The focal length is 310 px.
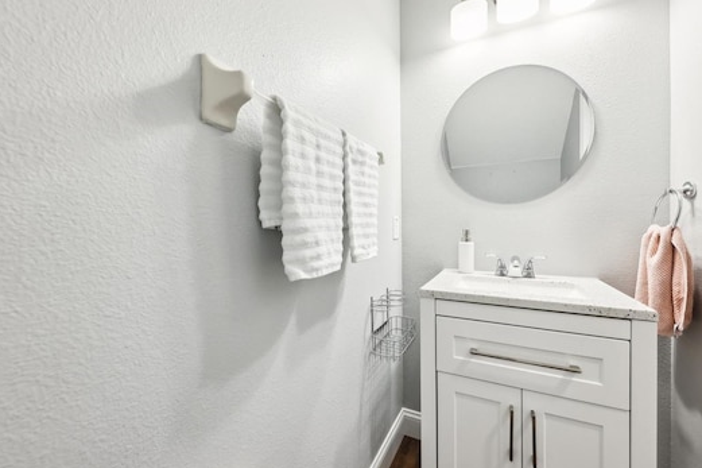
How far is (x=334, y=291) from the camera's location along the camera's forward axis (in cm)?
99

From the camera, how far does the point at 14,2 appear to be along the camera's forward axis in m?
0.37

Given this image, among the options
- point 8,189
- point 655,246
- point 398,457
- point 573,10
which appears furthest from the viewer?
point 398,457

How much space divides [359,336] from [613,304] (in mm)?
791

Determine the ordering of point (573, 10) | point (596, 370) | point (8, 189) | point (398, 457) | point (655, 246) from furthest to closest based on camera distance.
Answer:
point (398, 457)
point (573, 10)
point (655, 246)
point (596, 370)
point (8, 189)

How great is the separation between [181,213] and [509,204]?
1.30m

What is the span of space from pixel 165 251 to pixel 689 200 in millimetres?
1511

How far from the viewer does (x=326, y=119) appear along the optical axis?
96 centimetres

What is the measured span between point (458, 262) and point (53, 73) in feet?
4.55

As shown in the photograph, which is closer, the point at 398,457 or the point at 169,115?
the point at 169,115

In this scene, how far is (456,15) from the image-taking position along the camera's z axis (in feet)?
4.51

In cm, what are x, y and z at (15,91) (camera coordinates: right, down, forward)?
(-37, -16, 37)

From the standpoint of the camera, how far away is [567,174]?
126cm

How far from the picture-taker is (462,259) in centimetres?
138

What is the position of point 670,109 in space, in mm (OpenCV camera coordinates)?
(1191, -460, 1095)

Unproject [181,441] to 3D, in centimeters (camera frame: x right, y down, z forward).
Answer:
(-28, 35, 55)

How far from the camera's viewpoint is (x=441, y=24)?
4.85 ft

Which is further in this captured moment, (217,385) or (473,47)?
(473,47)

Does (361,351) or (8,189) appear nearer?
(8,189)

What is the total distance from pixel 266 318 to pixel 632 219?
4.53 feet

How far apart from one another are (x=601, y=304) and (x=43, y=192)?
120cm

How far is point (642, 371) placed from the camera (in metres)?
0.80

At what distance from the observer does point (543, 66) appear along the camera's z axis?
1285 millimetres
